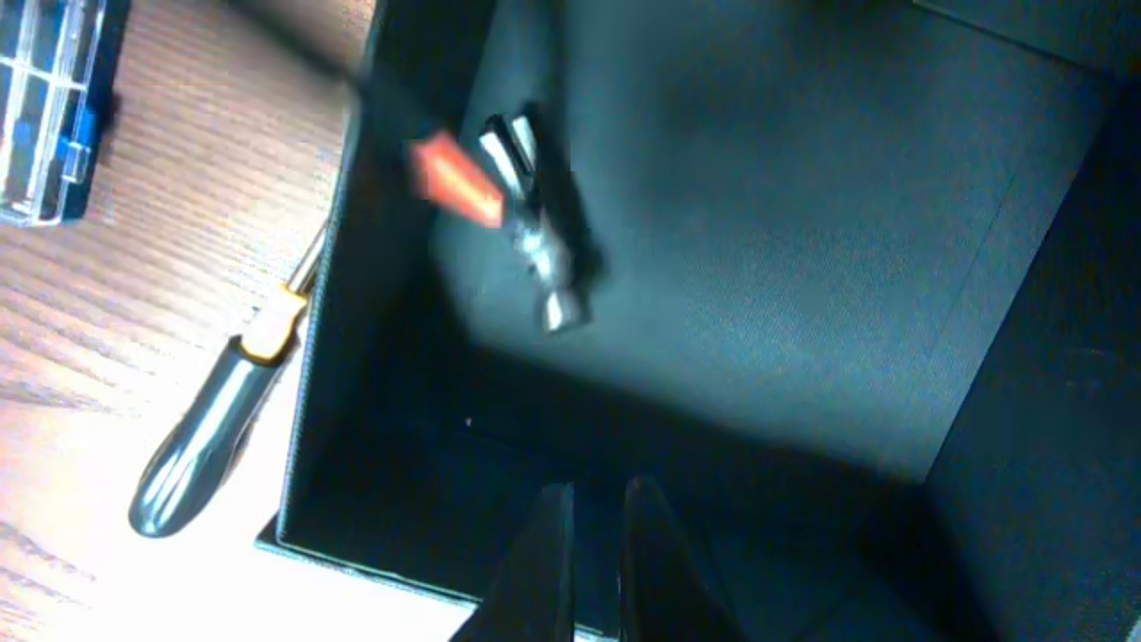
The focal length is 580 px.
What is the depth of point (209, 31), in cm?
17.7
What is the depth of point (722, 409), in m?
0.202
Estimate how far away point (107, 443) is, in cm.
20.4
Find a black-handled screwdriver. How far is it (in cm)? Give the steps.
Location: (188, 469)
Edges: (214, 365), (263, 398)
Apparent size = sqrt((263 - 214)**2 + (398 - 365)**2) = 59 px
Physical size ~ 1.8 cm
Depth = focal length * physical size / apparent size = 580 * 1.8 / 59 = 17.7 cm
